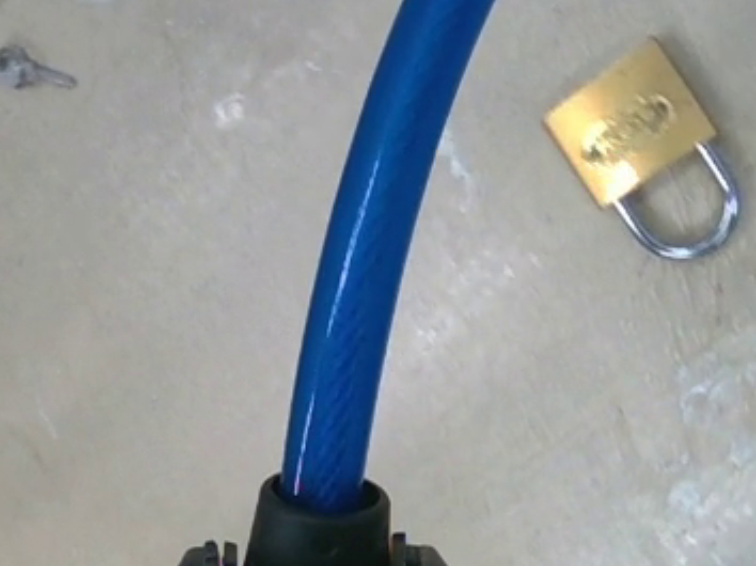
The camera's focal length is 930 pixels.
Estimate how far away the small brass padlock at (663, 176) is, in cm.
26.1
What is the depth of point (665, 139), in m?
0.250
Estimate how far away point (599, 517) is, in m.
0.304
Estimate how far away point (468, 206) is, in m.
0.288
